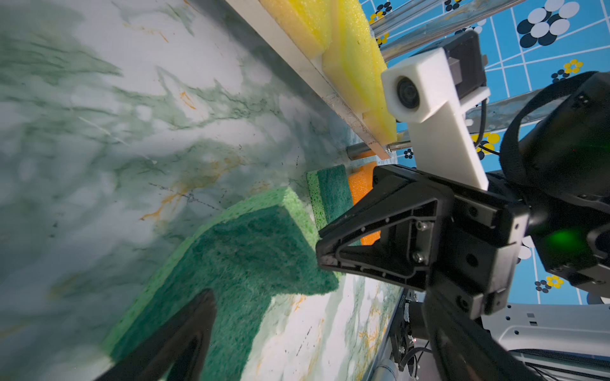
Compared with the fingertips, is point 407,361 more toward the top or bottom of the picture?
Bottom
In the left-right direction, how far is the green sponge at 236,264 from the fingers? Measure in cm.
4.9 cm left
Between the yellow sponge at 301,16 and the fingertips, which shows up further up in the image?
The yellow sponge at 301,16
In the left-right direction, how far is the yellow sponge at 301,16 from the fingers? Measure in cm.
0.8 cm left
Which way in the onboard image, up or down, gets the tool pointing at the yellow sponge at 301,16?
Up
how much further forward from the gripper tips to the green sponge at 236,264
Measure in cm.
Approx. 3.4 cm
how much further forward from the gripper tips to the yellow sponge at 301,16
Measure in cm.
Approx. 9.6 cm
